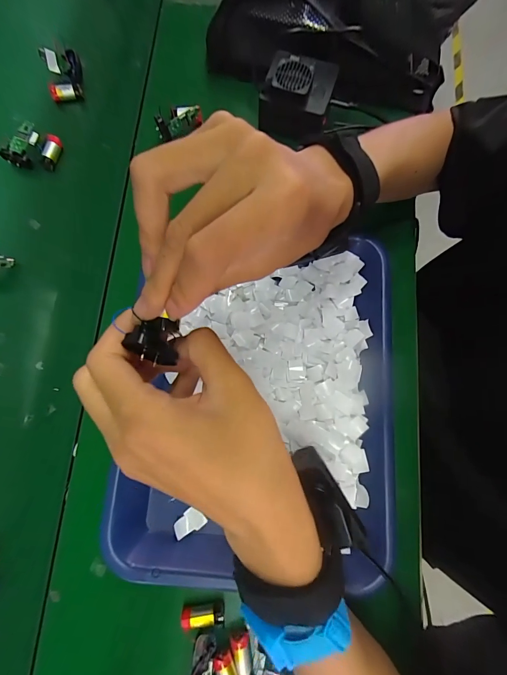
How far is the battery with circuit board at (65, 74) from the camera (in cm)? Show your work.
Opposite edges: (44, 47), (60, 103)
Actual size ≈ 7.0 cm
Apparent size = √((60 - 44)² + (103 - 47)²) = 58 px
Focal length ≈ 330 px
Depth = focal length × actual size / apparent size = 330 × 7.0 / 58 = 39.8 cm
